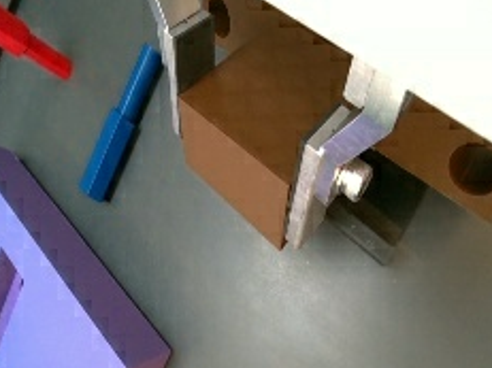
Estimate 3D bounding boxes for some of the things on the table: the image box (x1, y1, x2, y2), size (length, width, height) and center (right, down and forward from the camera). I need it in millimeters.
- blue peg: [79, 45, 162, 202]; [98, 18, 21]; [-95, -24, 263] mm

